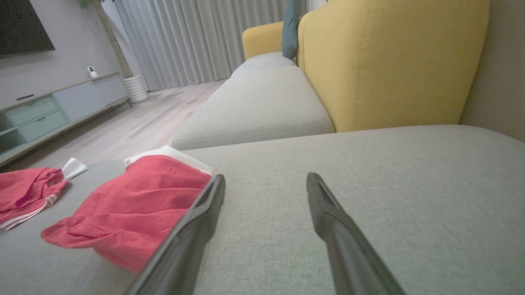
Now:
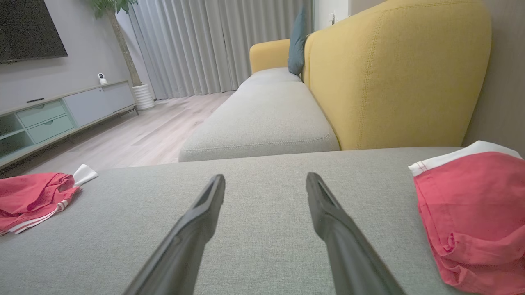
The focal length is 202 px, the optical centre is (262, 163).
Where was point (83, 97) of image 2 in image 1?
[73, 91]
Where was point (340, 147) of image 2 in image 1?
[335, 129]
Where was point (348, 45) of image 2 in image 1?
[340, 21]
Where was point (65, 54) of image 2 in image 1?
[52, 48]
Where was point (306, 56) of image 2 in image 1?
[299, 38]
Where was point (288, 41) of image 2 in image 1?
[281, 23]
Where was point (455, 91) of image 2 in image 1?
[451, 67]
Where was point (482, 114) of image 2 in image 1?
[479, 89]
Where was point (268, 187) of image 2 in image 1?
[258, 172]
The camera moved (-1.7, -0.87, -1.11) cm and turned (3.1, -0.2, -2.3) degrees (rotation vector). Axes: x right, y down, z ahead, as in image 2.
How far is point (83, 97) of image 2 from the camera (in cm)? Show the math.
Same point in image 1: (73, 91)
Lens distortion: too large to triangulate
Depth by eye ~ 212.5 cm
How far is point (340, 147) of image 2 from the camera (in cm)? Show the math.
Same point in image 1: (335, 129)
Lens distortion: small
Without the rotation = (335, 129) rotated by (-3.1, 0.2, 2.3) degrees = (336, 143)
Parallax in x = 336 - 340 = -4 px, too small to triangulate
Depth by eye ~ 68.0 cm
